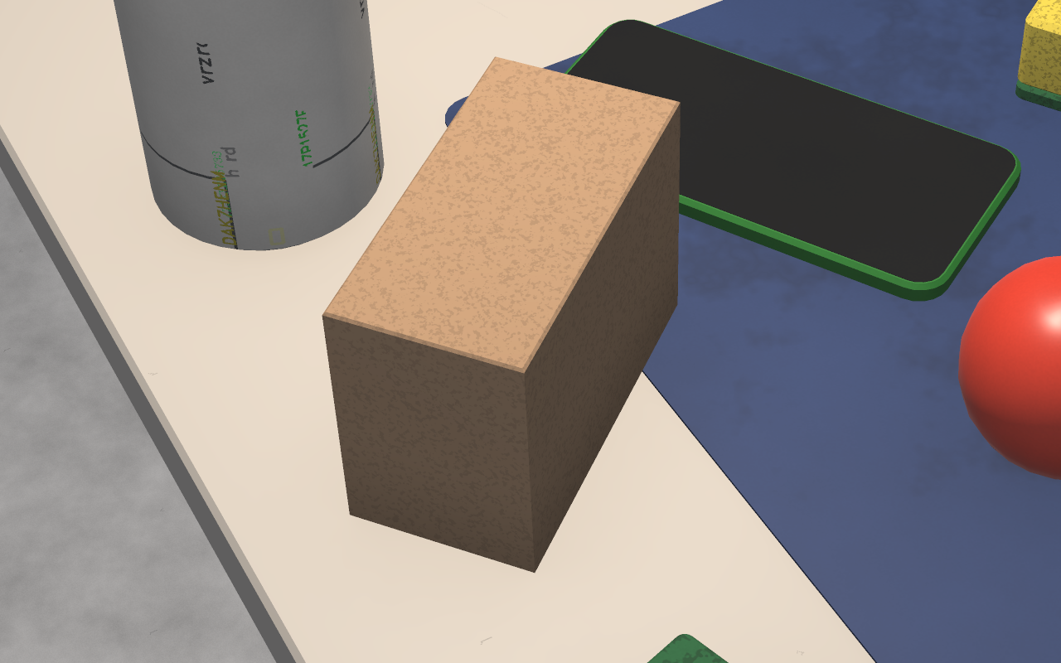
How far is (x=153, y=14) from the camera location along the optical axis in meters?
0.72

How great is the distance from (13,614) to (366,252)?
1155 mm

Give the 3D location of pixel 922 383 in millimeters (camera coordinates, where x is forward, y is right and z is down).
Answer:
(738, 120, 16)

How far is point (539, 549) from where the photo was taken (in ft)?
2.26

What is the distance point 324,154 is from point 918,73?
0.22 metres

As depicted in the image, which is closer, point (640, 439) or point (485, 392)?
point (485, 392)

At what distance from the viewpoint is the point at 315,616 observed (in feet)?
2.25

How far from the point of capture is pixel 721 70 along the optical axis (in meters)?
0.83

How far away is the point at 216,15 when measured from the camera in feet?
2.34

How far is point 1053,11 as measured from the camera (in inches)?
31.75

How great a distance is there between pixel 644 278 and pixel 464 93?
0.501ft

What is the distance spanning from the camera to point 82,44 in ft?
2.85

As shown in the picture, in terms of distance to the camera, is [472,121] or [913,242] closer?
[472,121]

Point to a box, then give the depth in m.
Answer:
[507, 311], 0.646 m

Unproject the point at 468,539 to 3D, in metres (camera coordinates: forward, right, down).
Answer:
(0.693, -0.018, 0.060)

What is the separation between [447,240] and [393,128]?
173 mm

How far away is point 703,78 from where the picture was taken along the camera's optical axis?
2.722 ft

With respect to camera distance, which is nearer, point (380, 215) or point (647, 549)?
point (647, 549)
